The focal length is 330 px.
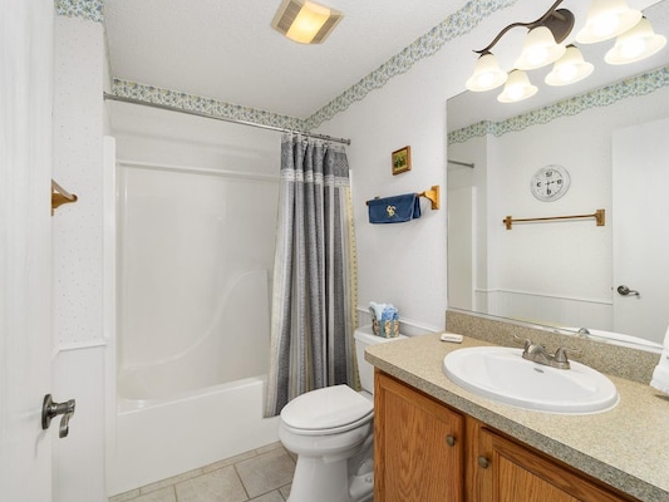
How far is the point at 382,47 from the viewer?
73.8 inches

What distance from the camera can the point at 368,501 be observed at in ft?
5.30

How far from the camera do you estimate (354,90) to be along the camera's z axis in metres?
2.30

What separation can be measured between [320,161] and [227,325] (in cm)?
151

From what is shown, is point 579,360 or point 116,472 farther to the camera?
point 116,472

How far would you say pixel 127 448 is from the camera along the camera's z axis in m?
1.67

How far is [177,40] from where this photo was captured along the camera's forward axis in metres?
1.81

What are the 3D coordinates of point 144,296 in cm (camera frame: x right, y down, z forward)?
(-139, 34, 236)

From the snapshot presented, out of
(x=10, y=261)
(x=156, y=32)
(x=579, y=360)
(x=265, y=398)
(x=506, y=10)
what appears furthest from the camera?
(x=265, y=398)

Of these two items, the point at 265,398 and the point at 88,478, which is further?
the point at 265,398

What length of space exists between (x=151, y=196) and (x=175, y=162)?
0.31 meters

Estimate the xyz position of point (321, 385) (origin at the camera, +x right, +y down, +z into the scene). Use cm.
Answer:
(-8, 88, 211)

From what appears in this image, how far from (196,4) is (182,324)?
2.04m

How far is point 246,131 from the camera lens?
2690 millimetres

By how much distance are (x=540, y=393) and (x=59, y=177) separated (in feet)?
6.95

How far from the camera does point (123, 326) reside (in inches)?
89.0

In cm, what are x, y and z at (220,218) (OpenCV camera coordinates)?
(-93, -26, 264)

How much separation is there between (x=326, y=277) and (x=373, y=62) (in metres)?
1.40

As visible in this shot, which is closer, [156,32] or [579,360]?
[579,360]

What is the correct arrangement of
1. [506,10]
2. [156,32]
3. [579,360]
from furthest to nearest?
[156,32], [506,10], [579,360]

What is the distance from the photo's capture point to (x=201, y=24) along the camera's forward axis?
5.50ft

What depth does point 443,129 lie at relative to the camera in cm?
167

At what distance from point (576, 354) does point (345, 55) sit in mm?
1900
